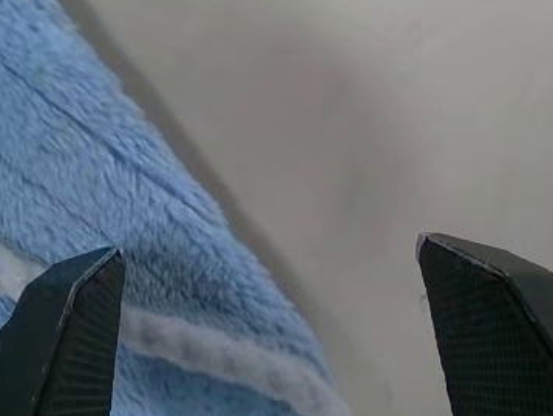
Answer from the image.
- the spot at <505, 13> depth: 13.3 cm.
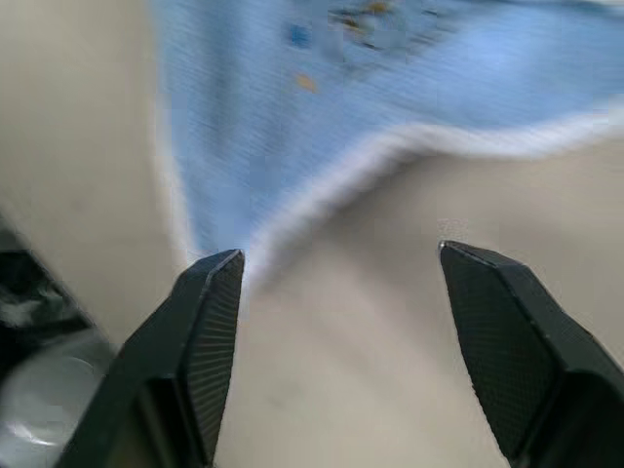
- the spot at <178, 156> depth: 15.2 cm.
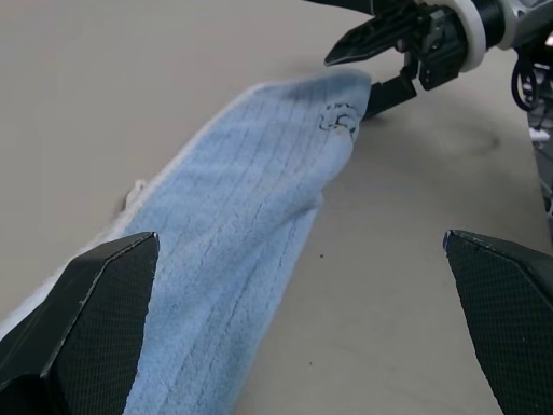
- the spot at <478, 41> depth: 28.4 cm.
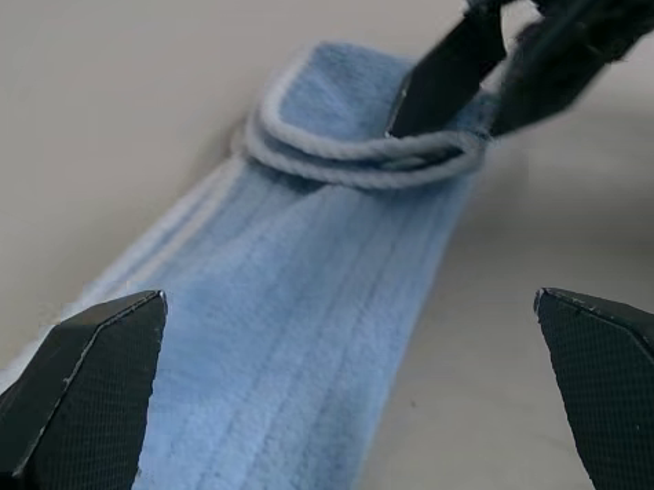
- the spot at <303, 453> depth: 14.5 cm.
